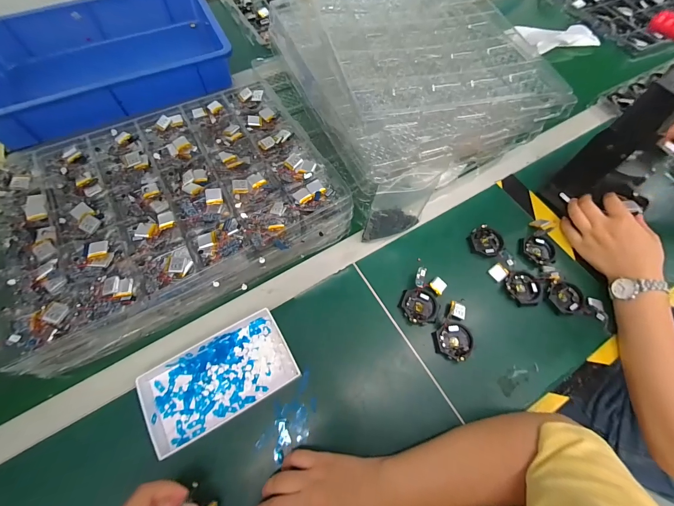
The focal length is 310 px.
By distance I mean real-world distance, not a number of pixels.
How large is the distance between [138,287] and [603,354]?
0.62m

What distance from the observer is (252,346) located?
1.360 feet

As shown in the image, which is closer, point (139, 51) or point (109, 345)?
point (109, 345)

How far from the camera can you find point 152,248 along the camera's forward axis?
1.312 feet

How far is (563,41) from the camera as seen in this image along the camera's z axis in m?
0.71

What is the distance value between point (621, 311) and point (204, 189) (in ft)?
1.97

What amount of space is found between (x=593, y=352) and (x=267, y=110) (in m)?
0.60

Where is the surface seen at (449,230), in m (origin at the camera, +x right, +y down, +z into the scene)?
(0.182, -0.036, 0.506)

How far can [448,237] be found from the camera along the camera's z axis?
49.8cm

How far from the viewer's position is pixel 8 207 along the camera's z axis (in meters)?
0.41

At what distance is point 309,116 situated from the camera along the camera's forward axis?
58.5 centimetres

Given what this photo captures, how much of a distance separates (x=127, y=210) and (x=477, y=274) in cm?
50.2

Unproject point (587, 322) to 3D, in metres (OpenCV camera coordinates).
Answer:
(0.355, 0.099, 0.445)

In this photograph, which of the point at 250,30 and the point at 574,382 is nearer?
the point at 574,382

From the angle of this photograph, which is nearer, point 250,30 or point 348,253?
point 348,253

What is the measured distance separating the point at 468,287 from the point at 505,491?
241mm

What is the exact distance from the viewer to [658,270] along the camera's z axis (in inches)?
16.55

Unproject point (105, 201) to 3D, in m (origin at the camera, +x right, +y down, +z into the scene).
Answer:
(-0.316, -0.070, 0.427)

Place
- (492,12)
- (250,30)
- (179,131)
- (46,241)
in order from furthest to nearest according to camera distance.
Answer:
1. (250,30)
2. (492,12)
3. (179,131)
4. (46,241)

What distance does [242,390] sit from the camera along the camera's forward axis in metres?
0.39

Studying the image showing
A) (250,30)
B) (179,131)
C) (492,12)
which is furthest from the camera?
(250,30)

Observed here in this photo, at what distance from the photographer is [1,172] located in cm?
42.0

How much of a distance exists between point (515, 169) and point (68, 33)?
0.92 metres
